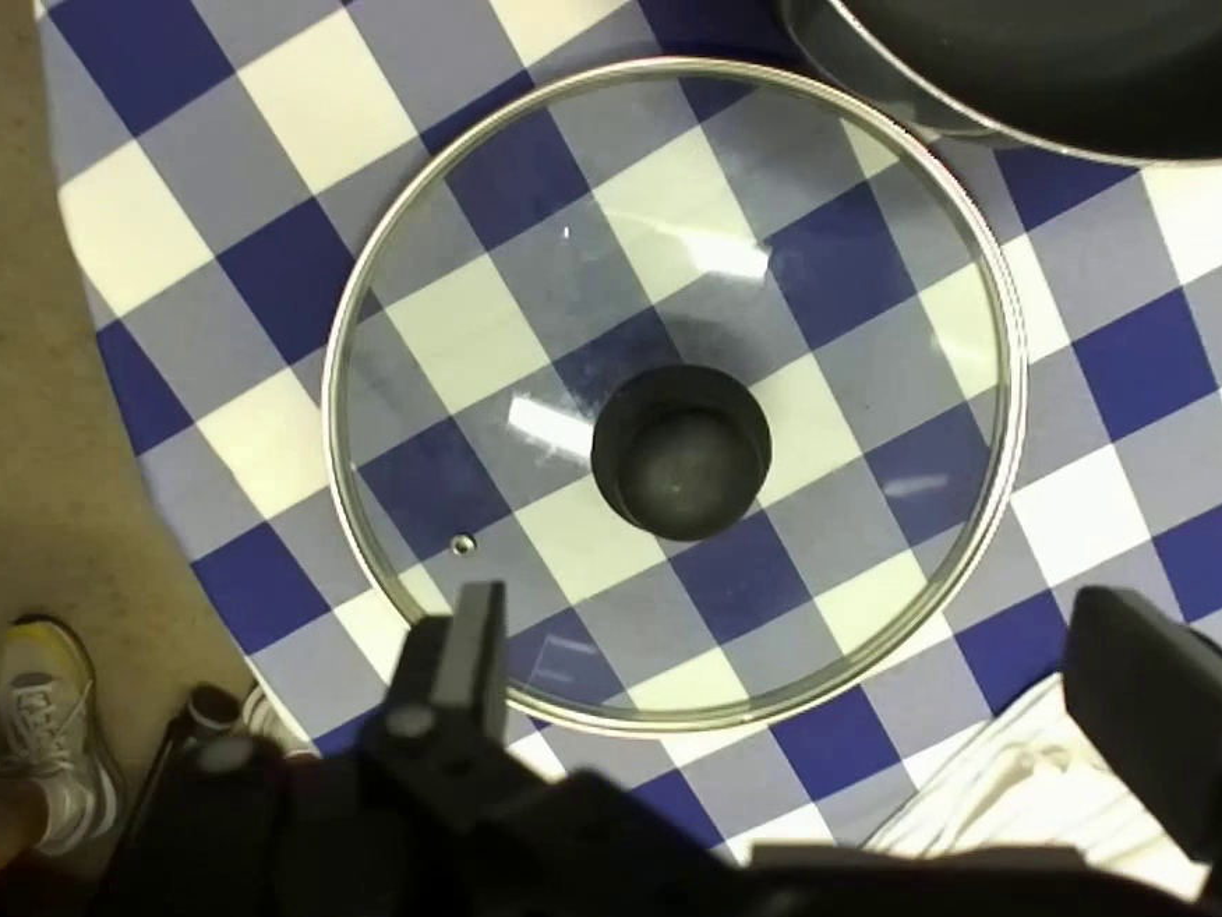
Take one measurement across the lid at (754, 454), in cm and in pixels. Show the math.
Physical size ≈ 24.4 cm
Endpoints: (414, 179), (939, 604)
Apparent size = sqrt((939 - 414)^2 + (604 - 179)^2) = 675 px
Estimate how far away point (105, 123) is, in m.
0.328
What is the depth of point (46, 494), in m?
1.112
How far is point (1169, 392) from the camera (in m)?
0.366
